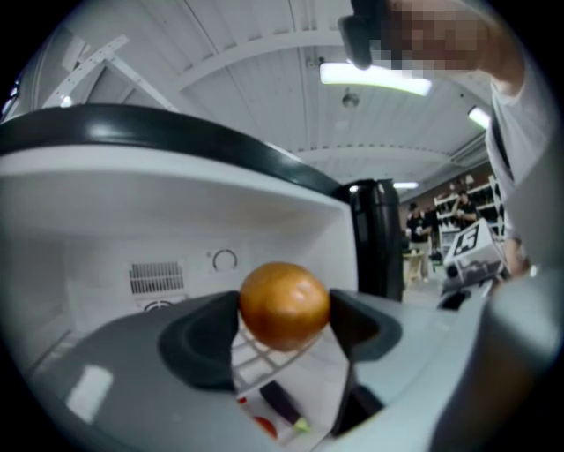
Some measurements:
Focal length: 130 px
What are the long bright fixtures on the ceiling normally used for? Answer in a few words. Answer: Lighting the room
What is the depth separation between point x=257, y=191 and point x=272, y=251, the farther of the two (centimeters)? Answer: approximately 13.9 centimeters
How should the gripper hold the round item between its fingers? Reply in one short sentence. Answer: Hold it gently but firmly so it doesn't get squashed or roll out.
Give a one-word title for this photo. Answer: Grasp
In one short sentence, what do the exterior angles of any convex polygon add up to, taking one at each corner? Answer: They always add up to 360 degrees.
